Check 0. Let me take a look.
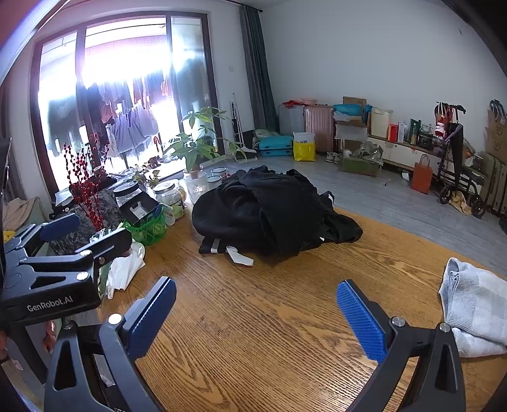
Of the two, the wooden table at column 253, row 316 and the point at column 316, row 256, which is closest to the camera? the wooden table at column 253, row 316
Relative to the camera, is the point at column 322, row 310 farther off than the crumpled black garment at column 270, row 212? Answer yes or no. no
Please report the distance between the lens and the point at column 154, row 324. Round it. 8 cm
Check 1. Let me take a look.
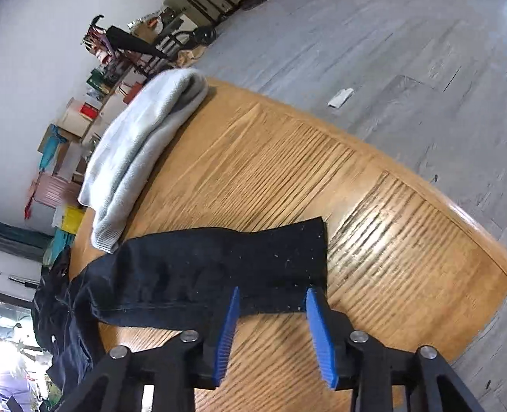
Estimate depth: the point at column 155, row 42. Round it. 164 cm
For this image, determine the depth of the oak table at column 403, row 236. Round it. 13 cm
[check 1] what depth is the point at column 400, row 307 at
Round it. 12 cm
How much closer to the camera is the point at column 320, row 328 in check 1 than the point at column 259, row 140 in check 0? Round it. 250 cm
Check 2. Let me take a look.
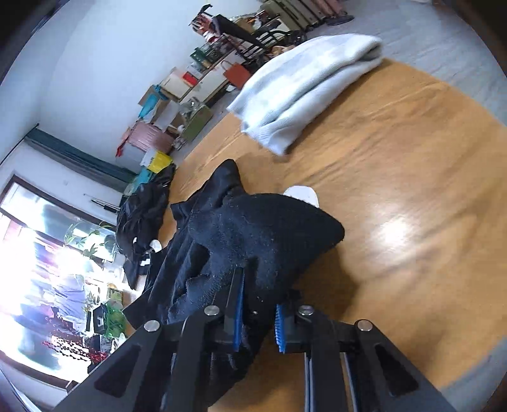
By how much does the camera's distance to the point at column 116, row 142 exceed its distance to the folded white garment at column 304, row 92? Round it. 192 cm
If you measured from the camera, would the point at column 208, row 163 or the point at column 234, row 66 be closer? the point at column 208, row 163
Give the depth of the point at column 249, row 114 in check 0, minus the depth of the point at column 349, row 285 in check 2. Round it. 237 cm
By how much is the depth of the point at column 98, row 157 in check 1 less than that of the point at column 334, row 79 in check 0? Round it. 152 cm
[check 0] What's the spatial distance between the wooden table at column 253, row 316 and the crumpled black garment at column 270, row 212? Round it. 22 cm
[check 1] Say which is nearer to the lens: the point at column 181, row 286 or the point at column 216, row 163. the point at column 181, row 286
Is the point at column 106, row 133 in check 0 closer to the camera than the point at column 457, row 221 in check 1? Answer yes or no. no
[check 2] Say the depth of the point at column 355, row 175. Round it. 19 cm
